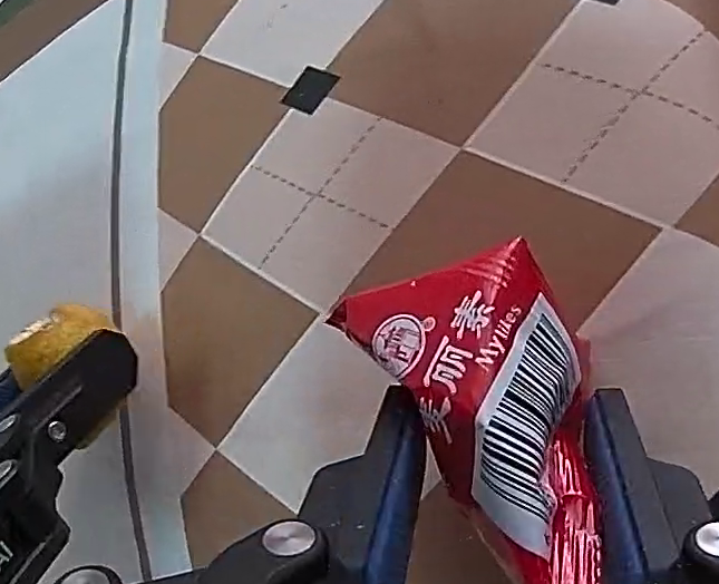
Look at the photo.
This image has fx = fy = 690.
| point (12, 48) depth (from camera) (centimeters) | 29.1 |
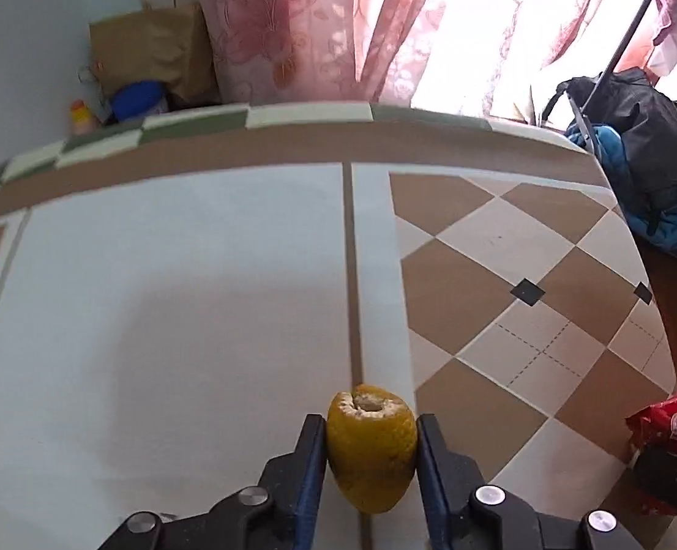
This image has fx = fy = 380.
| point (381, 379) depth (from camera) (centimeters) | 14.3 |
